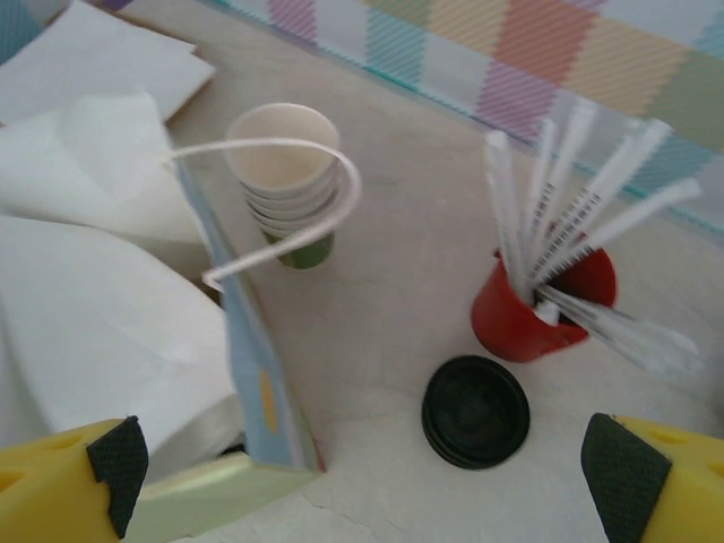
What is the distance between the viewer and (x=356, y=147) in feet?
1.857

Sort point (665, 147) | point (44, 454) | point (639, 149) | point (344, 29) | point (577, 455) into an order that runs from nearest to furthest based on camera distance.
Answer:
point (44, 454), point (639, 149), point (577, 455), point (665, 147), point (344, 29)

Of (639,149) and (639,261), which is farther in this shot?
(639,261)

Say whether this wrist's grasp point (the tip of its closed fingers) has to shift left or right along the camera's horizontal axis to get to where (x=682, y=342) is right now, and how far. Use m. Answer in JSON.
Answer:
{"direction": "right", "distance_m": 0.195}

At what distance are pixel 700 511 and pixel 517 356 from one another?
387 mm

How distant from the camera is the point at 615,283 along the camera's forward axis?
0.357 m

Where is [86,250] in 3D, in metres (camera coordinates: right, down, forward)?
(-0.178, -0.015, 0.290)

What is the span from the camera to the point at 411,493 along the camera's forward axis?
39.5 cm

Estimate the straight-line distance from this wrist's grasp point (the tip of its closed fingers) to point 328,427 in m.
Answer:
0.346

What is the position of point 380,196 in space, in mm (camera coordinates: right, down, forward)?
(29, -92, 533)

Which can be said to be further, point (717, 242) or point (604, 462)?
point (717, 242)

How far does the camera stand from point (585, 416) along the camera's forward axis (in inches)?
16.65

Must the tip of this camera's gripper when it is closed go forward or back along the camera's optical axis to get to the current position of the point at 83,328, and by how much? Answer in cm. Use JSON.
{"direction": "forward", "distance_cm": 16.6}

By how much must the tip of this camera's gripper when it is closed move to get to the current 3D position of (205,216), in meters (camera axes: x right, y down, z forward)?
(-0.082, -0.065, 0.144)

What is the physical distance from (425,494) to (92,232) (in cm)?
34.4

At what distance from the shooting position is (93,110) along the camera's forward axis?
242 millimetres

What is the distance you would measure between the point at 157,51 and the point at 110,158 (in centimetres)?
36.9

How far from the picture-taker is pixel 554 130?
1.088ft

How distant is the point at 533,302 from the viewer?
406 mm

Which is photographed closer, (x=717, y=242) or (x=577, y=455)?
(x=577, y=455)

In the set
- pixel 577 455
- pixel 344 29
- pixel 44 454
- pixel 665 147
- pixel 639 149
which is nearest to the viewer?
pixel 44 454

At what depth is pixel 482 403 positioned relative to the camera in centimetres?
38.5

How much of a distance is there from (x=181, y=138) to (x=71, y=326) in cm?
38.1

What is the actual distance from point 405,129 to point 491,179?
29.1 centimetres

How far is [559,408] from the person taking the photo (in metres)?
0.426

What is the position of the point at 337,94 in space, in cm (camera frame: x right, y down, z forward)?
(-2.6, -24.5, 60.7)

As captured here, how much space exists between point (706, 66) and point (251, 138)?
422 mm
